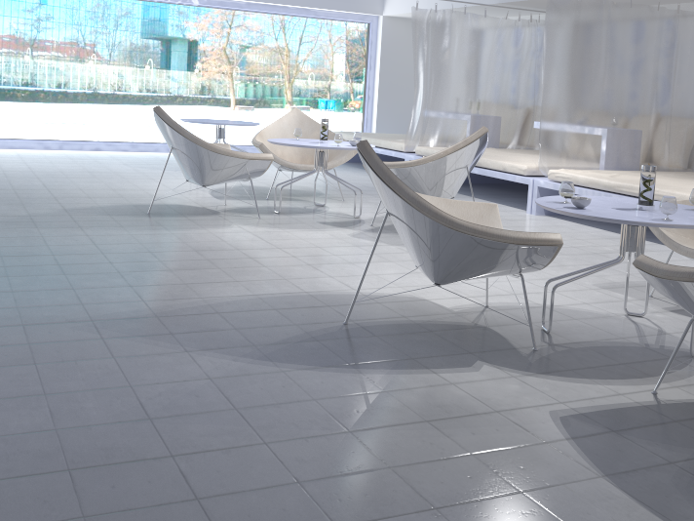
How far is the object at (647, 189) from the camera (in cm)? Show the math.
Edge pixels: (645, 164), (642, 209)
Actual span ≈ 19.0 cm
Span in pixels = √((645 − 642)² + (209 − 164)²) = 45 px
Focal length ≈ 860 px
Depth = focal length × actual span / span in pixels = 860 × 19.0 / 45 = 363.1 cm
